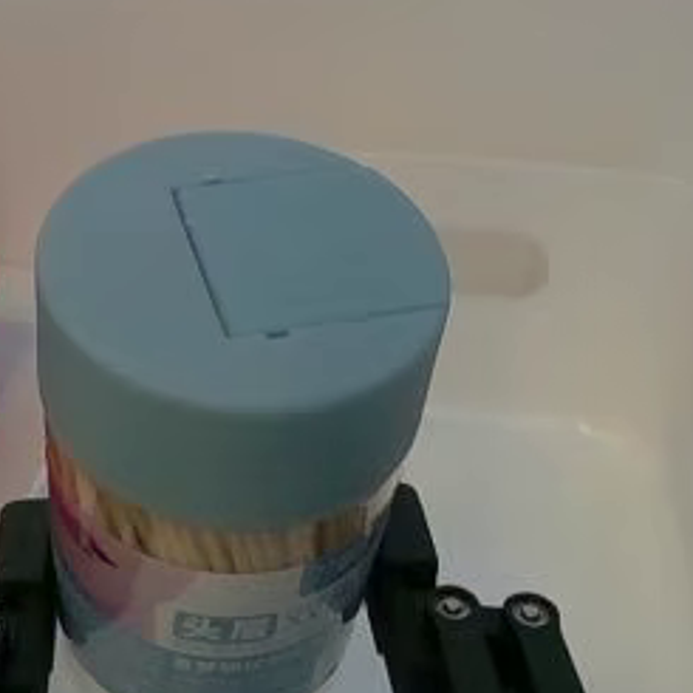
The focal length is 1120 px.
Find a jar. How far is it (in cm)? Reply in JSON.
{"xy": [241, 422], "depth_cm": 10.8}
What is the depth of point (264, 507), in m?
0.116
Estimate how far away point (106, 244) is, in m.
0.123
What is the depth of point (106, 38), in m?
0.511
